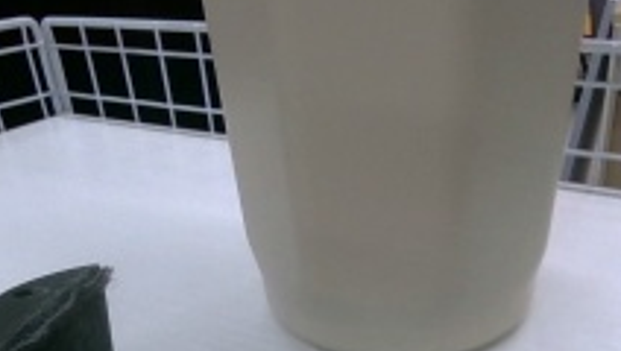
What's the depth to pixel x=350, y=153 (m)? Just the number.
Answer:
0.115
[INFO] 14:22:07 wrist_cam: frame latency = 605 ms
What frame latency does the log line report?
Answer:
The log line reports a frame latency of 605 ms.
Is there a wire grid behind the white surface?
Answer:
Yes, there is.
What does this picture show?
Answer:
A large beige-grey container stands on a white surface edged by a pale wire grid, with a dark object in the lower left corner.
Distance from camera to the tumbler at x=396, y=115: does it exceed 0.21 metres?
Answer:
Nope
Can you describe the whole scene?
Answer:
A plain, beige-grey container that narrows toward its base stands on a smooth white surface, with its top out of view. A pale wire grid runs along the back, with a dark area behind it on the left. Part of a dark object with a rough edge shows at the lower left.
